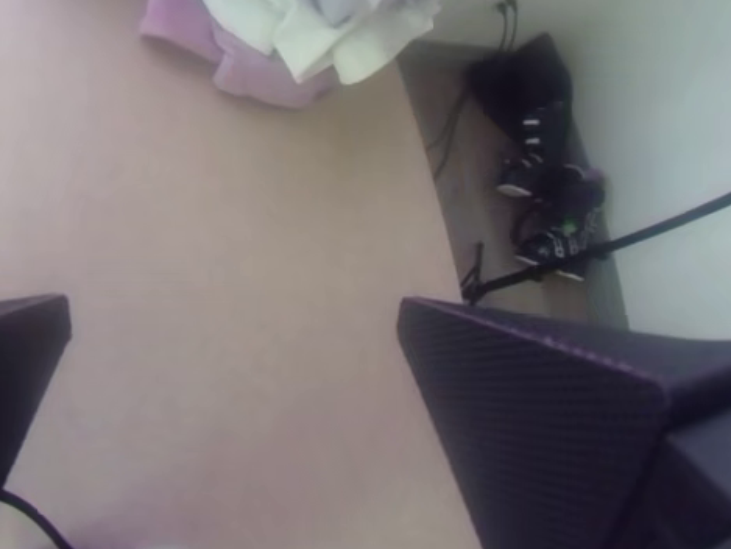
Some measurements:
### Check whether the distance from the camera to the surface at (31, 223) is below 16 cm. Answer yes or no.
no

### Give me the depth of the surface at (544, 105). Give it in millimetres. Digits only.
1582

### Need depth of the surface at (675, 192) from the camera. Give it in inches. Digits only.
55.0

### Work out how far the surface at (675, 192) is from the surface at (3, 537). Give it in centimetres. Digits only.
166.4

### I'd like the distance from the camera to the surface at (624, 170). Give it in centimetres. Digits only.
154.9

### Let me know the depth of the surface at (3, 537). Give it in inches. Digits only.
8.1

